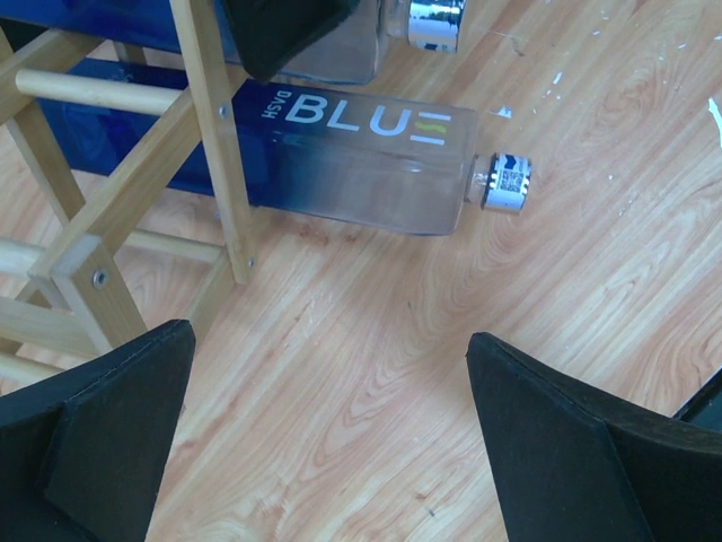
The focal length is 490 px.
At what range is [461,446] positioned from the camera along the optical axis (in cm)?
37.4

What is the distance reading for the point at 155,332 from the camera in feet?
0.419

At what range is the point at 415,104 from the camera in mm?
282

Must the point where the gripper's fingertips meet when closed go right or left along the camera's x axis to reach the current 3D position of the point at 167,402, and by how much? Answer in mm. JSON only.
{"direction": "left", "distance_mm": 41}

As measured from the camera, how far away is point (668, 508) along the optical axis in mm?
62

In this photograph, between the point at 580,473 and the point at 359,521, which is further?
the point at 359,521

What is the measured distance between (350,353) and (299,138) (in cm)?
18.2

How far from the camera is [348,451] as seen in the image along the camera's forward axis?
0.387m

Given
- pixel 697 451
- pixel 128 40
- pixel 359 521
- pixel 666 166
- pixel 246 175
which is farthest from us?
pixel 359 521

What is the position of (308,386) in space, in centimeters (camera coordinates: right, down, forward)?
(-4.3, 9.3, 39.0)

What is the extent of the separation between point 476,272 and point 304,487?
0.222 meters

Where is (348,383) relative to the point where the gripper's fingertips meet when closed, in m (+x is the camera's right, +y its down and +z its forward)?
(-0.001, 0.069, 0.236)

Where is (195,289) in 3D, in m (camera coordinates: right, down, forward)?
(-0.139, 0.016, 0.401)

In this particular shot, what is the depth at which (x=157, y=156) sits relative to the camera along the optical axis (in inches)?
7.97

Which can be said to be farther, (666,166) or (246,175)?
(666,166)

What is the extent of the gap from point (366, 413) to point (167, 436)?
0.272 meters

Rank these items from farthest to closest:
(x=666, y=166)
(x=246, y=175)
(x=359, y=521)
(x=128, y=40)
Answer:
(x=359, y=521)
(x=666, y=166)
(x=246, y=175)
(x=128, y=40)

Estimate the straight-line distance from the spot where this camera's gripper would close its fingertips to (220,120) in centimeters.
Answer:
12.7

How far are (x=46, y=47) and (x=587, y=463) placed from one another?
290 mm

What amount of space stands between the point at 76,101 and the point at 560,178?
0.307 meters

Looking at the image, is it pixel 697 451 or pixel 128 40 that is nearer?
pixel 697 451

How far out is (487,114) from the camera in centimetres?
36.0

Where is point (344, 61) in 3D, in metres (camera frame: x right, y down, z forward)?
(-0.008, -0.095, 0.221)

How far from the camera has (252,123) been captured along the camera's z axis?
10.63 inches

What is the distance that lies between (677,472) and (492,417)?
0.229 ft

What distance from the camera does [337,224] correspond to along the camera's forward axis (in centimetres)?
38.1

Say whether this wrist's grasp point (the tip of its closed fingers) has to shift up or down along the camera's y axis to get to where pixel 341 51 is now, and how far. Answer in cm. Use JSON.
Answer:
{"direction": "up", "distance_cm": 11.8}
